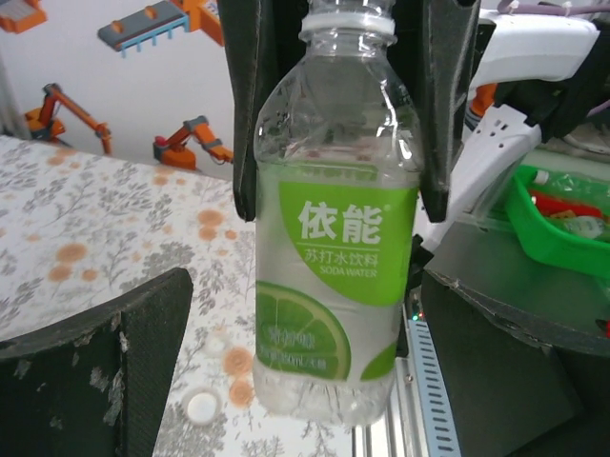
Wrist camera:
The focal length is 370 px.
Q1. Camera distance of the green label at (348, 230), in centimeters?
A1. 11.9 cm

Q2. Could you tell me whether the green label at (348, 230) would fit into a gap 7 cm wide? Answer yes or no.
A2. yes

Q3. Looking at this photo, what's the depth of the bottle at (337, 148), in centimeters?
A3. 11.4 cm

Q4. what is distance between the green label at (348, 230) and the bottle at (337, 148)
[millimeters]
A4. 26 mm

